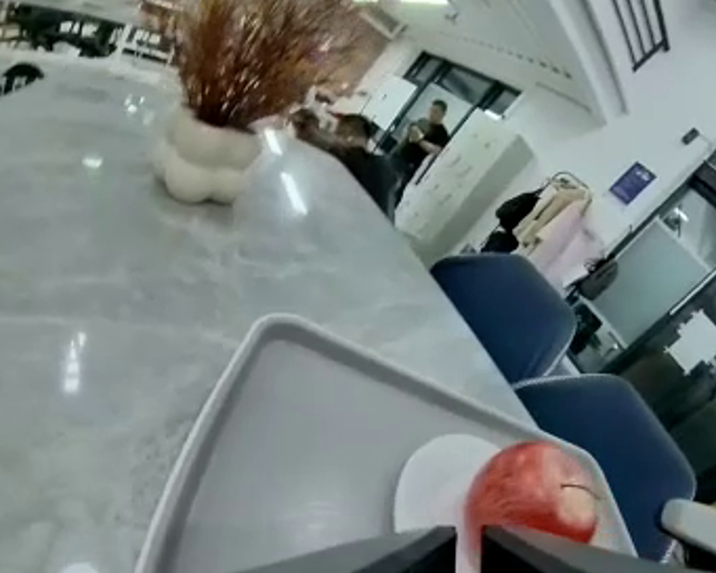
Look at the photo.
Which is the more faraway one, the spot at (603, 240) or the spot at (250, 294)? spot at (603, 240)
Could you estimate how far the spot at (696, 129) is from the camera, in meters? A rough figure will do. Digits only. 2.1
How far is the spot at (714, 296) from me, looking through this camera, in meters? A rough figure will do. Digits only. 1.9
